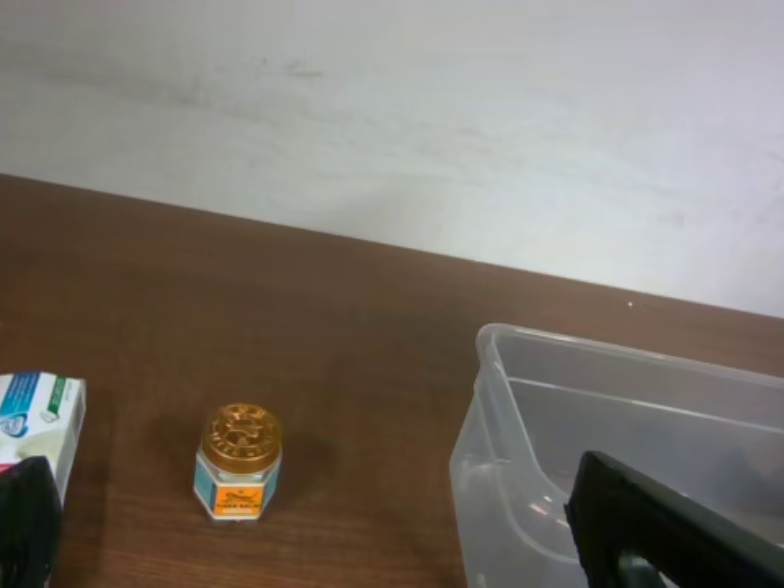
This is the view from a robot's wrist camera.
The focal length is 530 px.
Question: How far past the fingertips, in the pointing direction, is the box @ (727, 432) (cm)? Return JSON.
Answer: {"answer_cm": 17.8}

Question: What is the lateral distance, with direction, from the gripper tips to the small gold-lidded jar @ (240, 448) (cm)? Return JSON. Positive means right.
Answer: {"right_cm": -3.8}

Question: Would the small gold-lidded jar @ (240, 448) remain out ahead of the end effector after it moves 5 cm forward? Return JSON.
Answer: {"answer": true}

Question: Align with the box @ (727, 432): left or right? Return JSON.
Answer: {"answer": "right"}

